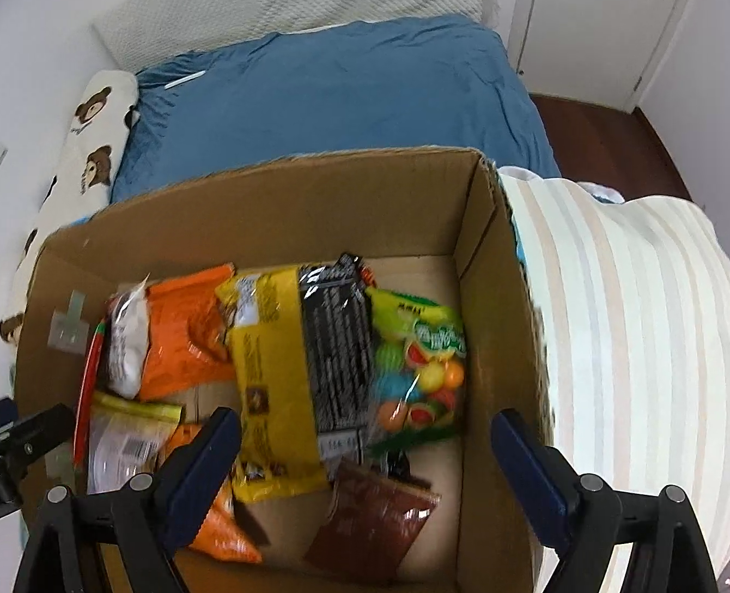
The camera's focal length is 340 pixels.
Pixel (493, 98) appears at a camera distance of 73.2 centimeters.
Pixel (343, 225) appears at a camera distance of 20.3 centimeters.
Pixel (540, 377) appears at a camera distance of 11.0 centimeters.
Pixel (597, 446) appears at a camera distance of 16.4 centimeters.
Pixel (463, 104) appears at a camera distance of 73.8 centimeters.
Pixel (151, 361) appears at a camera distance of 20.8 centimeters.
